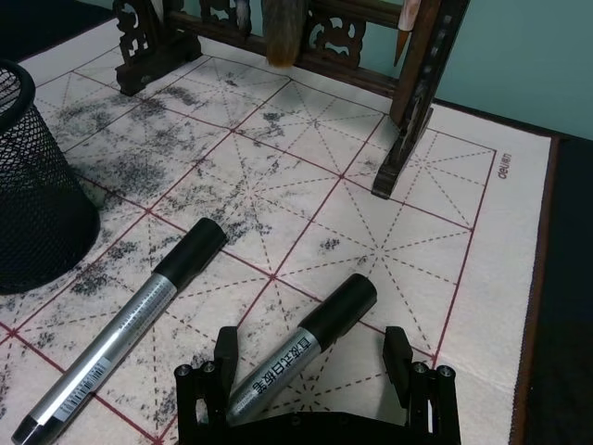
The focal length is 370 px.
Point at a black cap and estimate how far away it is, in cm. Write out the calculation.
Location: (334, 317)
Endpoints: (329, 297), (353, 323)
Apparent span = sqrt((353 - 329)**2 + (323 - 297)**2) = 35 px
Physical span ~ 1.9 cm
Depth = focal length * physical span / apparent span = 370 * 1.9 / 35 = 20.1 cm
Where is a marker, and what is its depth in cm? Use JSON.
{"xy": [52, 414], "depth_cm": 15.6}
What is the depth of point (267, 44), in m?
0.256
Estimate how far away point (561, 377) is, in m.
0.186
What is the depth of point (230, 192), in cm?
26.3
